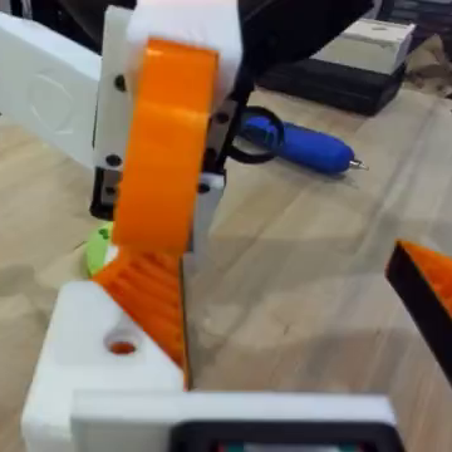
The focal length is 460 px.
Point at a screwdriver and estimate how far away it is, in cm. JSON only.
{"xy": [310, 148], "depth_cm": 58.1}
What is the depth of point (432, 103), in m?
0.829
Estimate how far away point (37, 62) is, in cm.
23.2
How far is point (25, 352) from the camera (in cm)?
34.8
